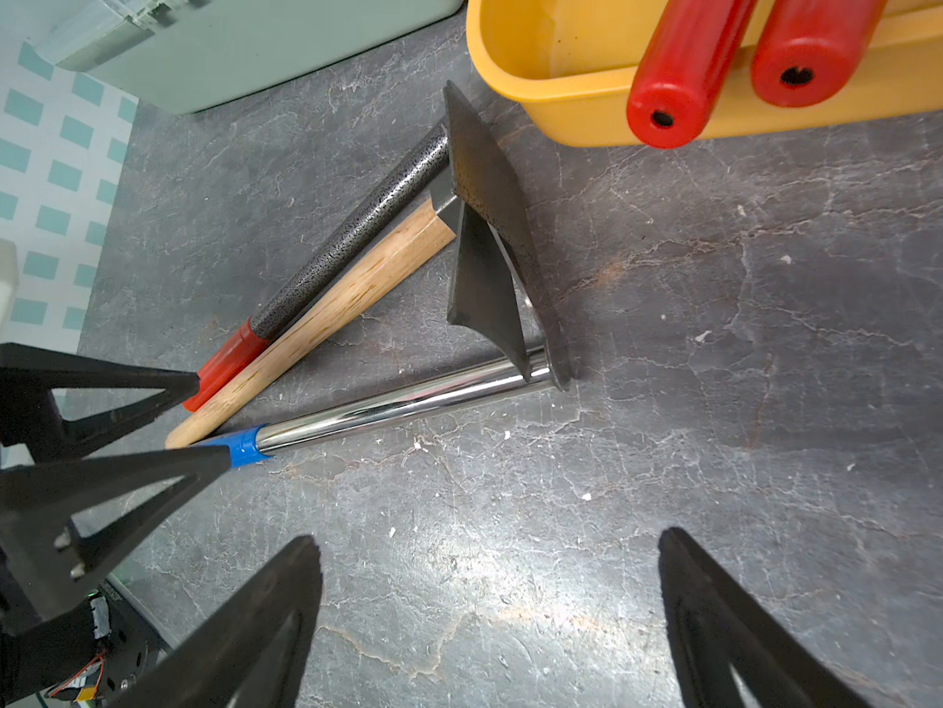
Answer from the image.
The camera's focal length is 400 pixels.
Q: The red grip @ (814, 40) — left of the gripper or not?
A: No
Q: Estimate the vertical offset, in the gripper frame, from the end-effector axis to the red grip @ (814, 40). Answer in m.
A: Up by 0.108 metres
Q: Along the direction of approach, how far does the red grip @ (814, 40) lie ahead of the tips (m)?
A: 0.065 metres
